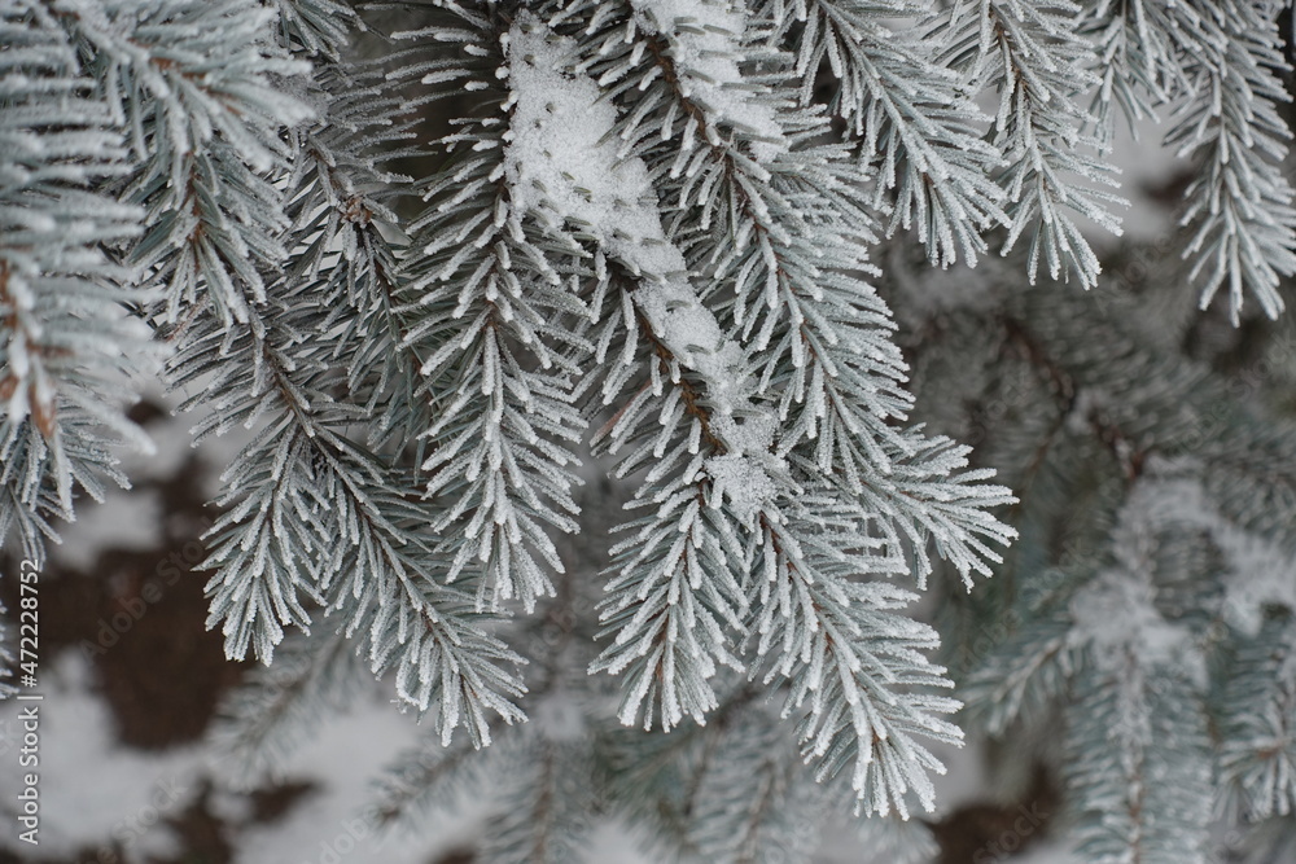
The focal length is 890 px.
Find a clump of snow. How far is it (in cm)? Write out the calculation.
Pixel: (633, 237)
Edges: (508, 35), (773, 494)
Size in pixels = √((773 - 508)² + (494 - 35)²) = 530 px
Actual size ≈ 15.0 cm
Depth = focal length · actual size / size in pixels = 890 · 15.0 / 530 = 25.2 cm
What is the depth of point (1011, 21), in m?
0.271
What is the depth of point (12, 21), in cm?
20.9
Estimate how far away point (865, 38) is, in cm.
26.1
